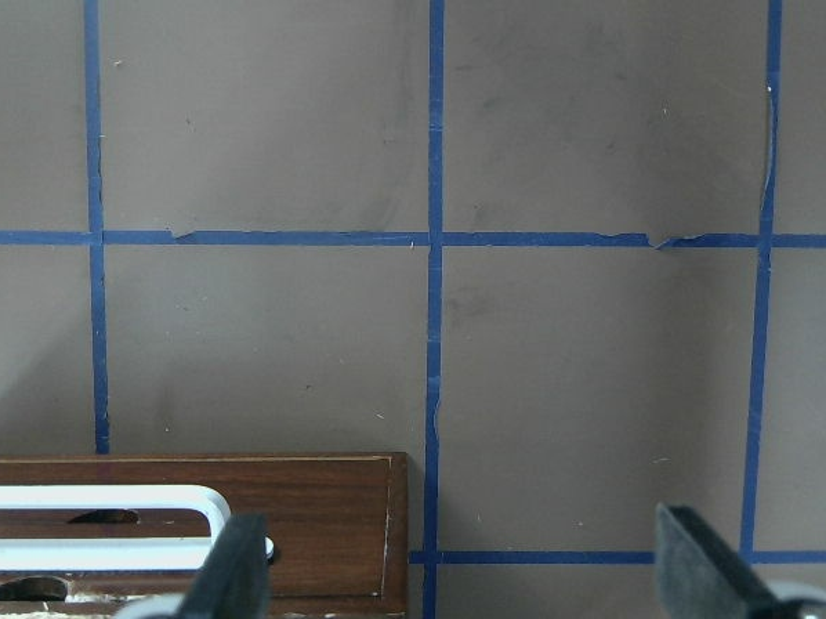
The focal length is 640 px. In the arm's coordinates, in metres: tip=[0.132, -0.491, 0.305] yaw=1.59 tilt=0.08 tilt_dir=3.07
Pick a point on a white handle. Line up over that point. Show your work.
White handle: pixel (180, 553)
Going straight down, the gripper lands at: (426, 358)
Offset right in the picture ~ -0.124 m
Offset up in the picture ~ -0.071 m
Picture right, in the arm's axes = (cos(yaw), sin(yaw)) = (cos(1.59), sin(1.59)) = (-0.019, 1.000)
Picture up, in the arm's axes = (-sin(yaw), cos(yaw)) = (-1.000, -0.019)
Move = offset right * picture right + offset up * picture up = -0.124 * (-0.019, 1.000) + (-0.071) * (-1.000, -0.019) = (0.073, -0.123) m
Goal = tip + move = (0.132, -0.491) + (0.073, -0.123) = (0.205, -0.614) m
Distance to move = sqrt(0.073**2 + (-0.123)**2) = 0.143 m
Lined up already (within 0.02 m)? 0.143 >= 0.02, so no
